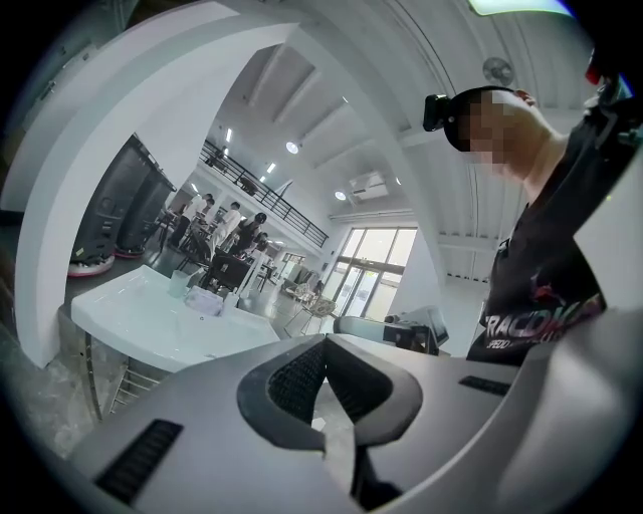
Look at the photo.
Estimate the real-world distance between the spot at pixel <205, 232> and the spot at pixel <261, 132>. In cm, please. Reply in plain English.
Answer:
A string stretched from the spot at pixel <205, 232> to the spot at pixel <261, 132> would measure 521.7 centimetres.
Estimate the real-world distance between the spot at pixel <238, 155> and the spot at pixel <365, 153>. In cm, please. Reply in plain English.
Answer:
A string stretched from the spot at pixel <238, 155> to the spot at pixel <365, 153> would measure 543.7 centimetres.
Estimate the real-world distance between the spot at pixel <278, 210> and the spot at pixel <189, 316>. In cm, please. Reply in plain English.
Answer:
A string stretched from the spot at pixel <278, 210> to the spot at pixel <189, 316> would measure 634.2 centimetres.
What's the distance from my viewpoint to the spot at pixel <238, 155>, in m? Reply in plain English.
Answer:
The range from the camera to the spot at pixel <238, 155> is 5.544 metres.
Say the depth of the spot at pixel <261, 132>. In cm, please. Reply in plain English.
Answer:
From where the picture was taken, the spot at pixel <261, 132> is about 510.0 centimetres away.
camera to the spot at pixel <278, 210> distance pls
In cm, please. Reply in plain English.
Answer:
The estimated depth of the spot at pixel <278, 210> from the camera is 620.8 centimetres.
